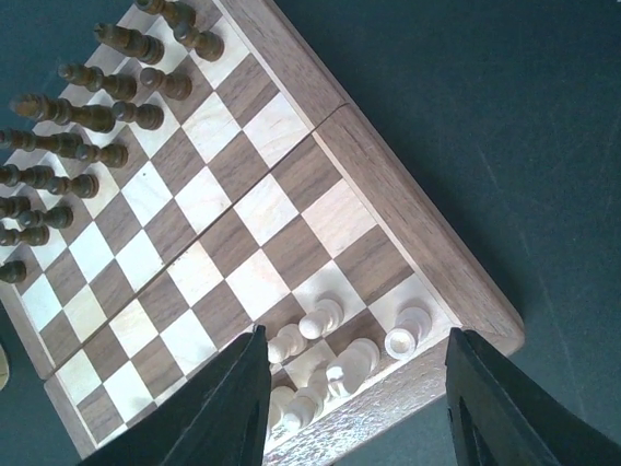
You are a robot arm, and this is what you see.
To be level with the board at 266,202, the gripper must still advance 0.138 meters.
Distance from the claw tips to the pale pawn at 324,318 is estimated at 0.112 meters.
The off-center distance of the board at 266,202 from the gripper centerline is 0.048 meters left.
